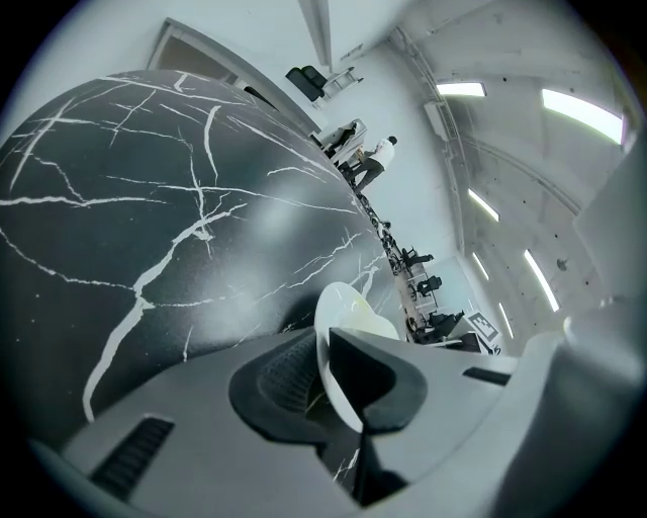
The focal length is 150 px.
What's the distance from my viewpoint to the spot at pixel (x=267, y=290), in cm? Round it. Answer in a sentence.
The estimated depth of the spot at pixel (x=267, y=290) from the camera is 12 cm.
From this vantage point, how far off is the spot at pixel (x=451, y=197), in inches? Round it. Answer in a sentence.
The distance between the lens and the spot at pixel (x=451, y=197) is 156 in.
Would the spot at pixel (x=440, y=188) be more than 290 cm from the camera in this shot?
yes
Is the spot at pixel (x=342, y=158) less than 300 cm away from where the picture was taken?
yes
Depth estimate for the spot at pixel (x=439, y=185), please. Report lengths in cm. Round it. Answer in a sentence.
From the lens, the spot at pixel (x=439, y=185) is about 377 cm away.
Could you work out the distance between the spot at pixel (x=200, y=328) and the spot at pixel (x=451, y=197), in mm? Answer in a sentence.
The distance of the spot at pixel (x=200, y=328) from the spot at pixel (x=451, y=197) is about 6135 mm.
